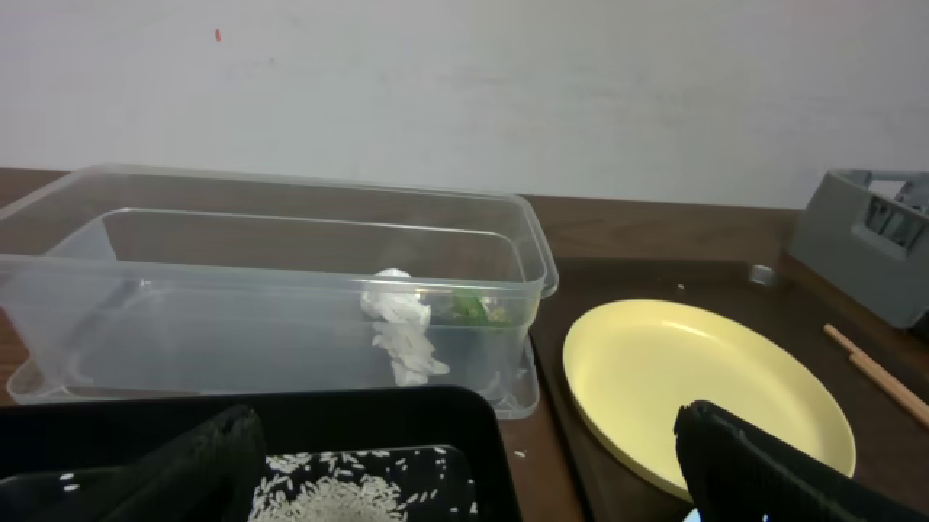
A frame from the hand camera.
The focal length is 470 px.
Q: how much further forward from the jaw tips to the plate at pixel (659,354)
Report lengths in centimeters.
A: about 22.6 cm
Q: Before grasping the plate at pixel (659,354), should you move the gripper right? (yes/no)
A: yes
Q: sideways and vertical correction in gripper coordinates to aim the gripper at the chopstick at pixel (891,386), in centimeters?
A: right: 32.5 cm, then down: 17.1 cm
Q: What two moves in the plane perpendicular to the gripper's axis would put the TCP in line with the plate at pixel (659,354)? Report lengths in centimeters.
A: right: 14.9 cm, then down: 15.4 cm
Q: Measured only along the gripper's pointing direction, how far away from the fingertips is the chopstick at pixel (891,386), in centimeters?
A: about 20.9 cm
